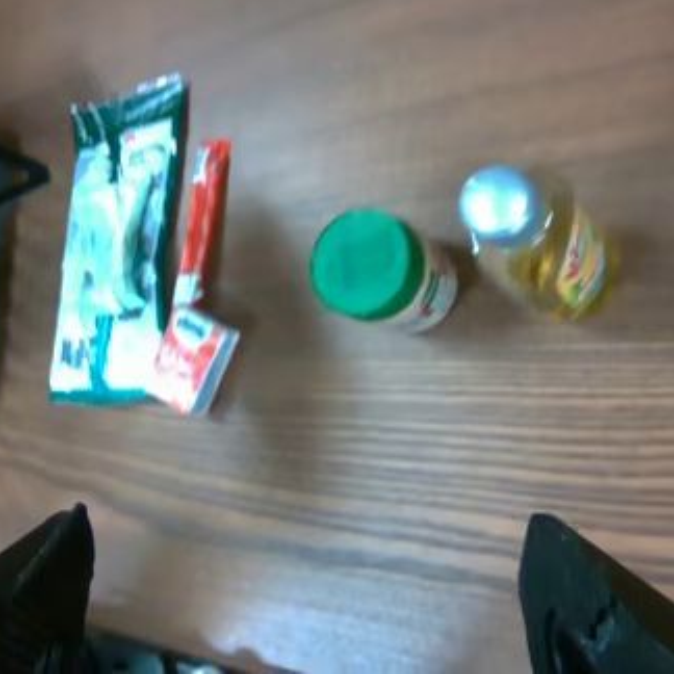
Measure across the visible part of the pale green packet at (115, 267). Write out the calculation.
Actual size ≈ 29.2 cm
Edges: (104, 404), (131, 95)
Size in the image = sqrt((131 - 104)^2 + (404 - 95)^2) = 310 px
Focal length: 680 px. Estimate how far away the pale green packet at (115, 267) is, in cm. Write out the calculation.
Distance = focal length * actual size / size in the image = 680 * 29.2 / 310 = 64.1 cm
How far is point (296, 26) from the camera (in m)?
0.56
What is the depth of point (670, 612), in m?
0.07
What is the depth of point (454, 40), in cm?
48.0
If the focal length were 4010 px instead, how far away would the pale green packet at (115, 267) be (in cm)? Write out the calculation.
Distance = focal length * actual size / size in the image = 4010 * 29.2 / 310 = 377.7 cm
